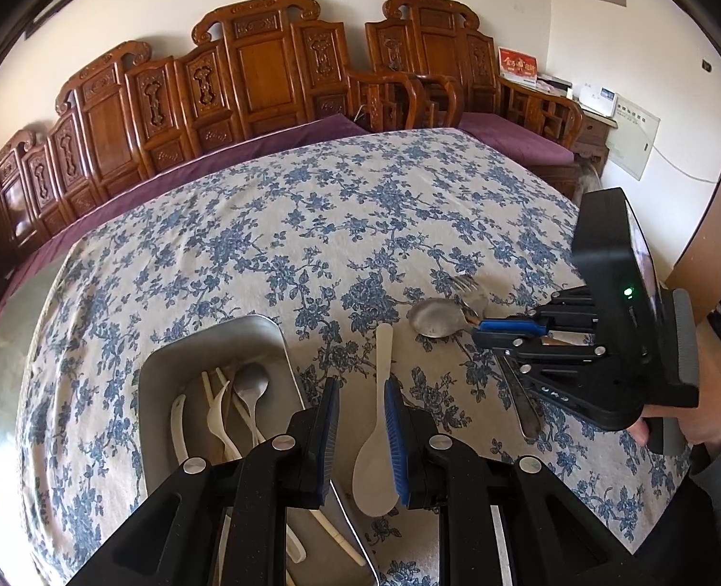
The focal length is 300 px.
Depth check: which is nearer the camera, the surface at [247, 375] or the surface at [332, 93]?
In the depth comparison of the surface at [247, 375] and the surface at [332, 93], the closer one is the surface at [247, 375].

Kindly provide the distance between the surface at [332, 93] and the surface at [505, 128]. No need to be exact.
A straight line from the surface at [332, 93] to the surface at [505, 128] would be 0.74 m long.

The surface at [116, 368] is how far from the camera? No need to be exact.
From where the picture was taken, the surface at [116, 368] is about 0.23 m away.

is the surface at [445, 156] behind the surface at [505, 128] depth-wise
No.

